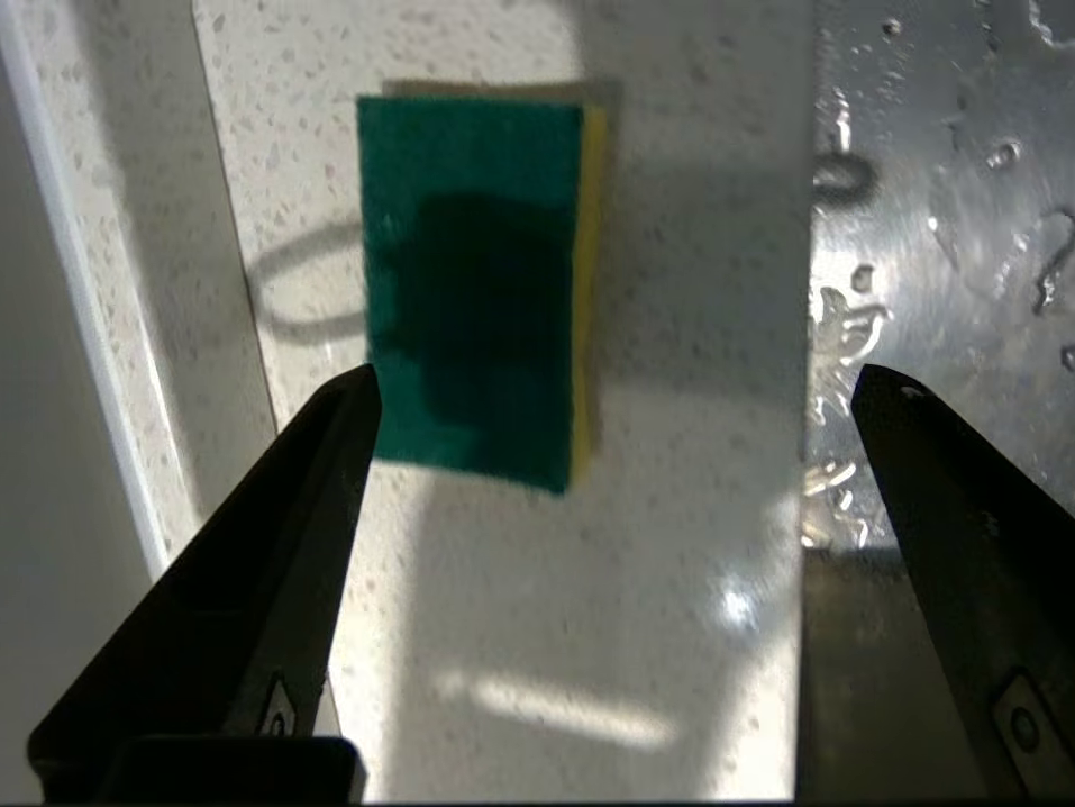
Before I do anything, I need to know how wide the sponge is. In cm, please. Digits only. 5.5
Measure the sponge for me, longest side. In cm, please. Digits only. 9.0
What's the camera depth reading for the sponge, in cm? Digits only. 16.6
